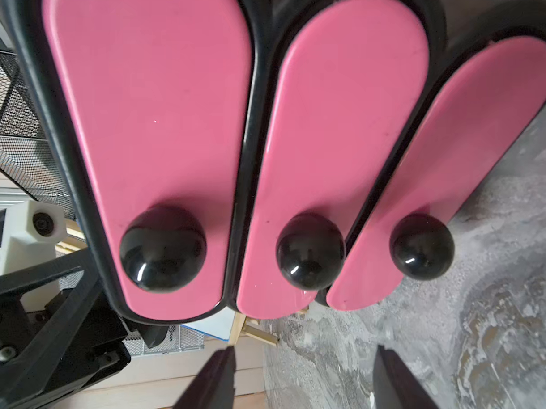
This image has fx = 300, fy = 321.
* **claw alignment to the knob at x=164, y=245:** 5.0 cm to the left, 2.7 cm up.
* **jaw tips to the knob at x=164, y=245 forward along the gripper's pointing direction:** 2.2 cm.
